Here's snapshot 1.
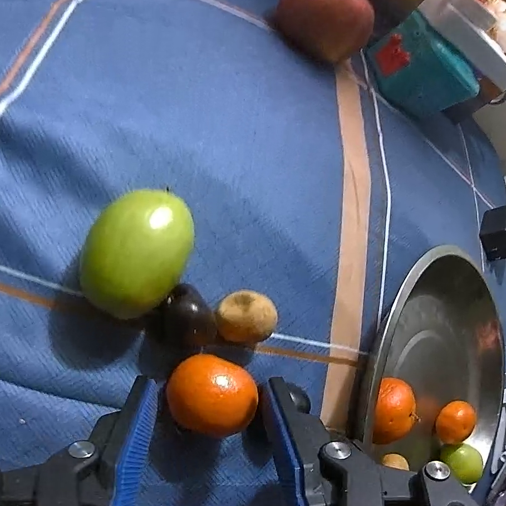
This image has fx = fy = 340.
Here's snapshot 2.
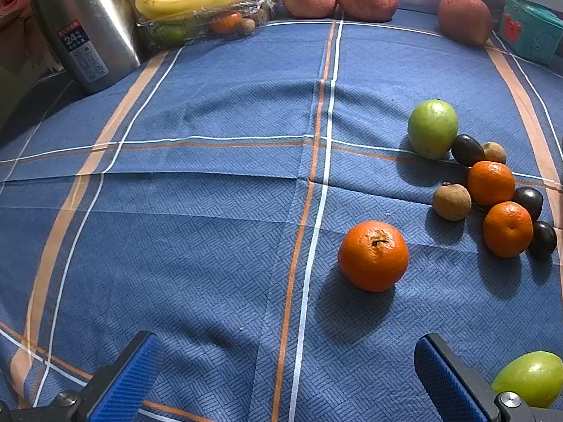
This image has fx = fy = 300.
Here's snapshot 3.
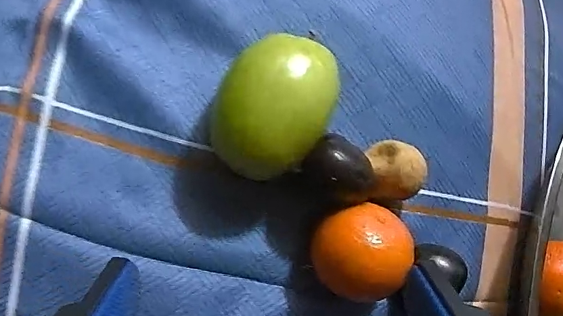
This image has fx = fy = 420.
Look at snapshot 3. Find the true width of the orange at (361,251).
Around 3.6 cm across.
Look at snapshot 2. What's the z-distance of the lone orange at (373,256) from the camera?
Its depth is about 15.5 cm.
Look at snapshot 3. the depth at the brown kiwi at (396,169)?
14.6 cm.
